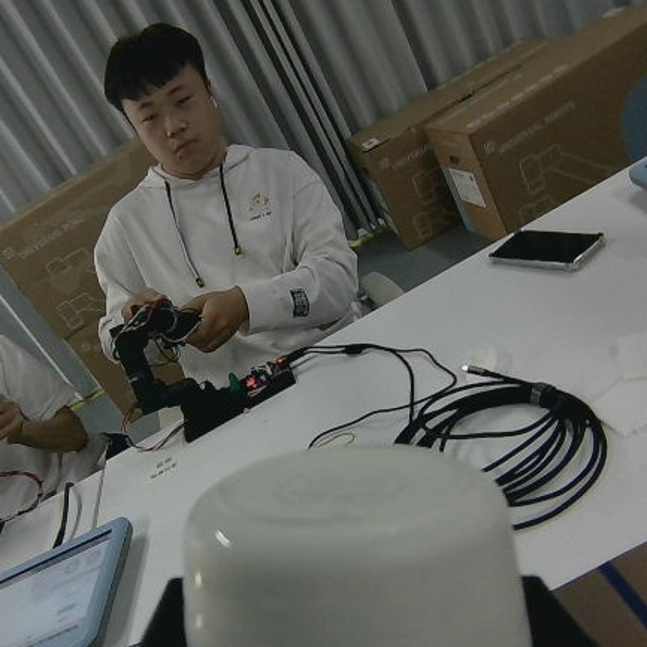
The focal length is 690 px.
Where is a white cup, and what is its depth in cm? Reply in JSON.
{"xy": [353, 582], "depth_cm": 10.2}
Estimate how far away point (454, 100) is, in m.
2.842
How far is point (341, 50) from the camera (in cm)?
304.4
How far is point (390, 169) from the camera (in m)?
2.900
